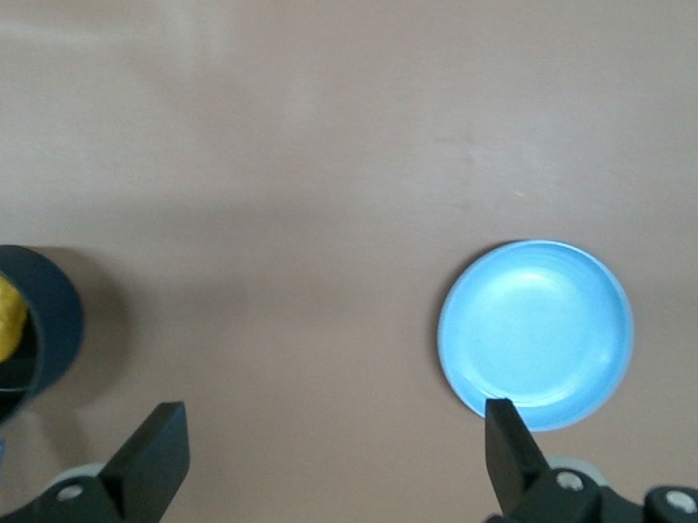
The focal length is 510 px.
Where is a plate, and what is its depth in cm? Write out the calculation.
Position in the image: (536, 320)
Edge pixels: (442, 306), (629, 359)
Size in pixels = √((629 − 442)² + (359 − 306)²) = 194 px
True size ≈ 20.2 cm
Distance from the camera = focal length × true size / size in pixels = 510 × 20.2 / 194 = 53.1 cm
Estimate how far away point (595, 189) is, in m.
0.523
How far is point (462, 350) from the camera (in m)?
0.516
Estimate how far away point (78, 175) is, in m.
0.506
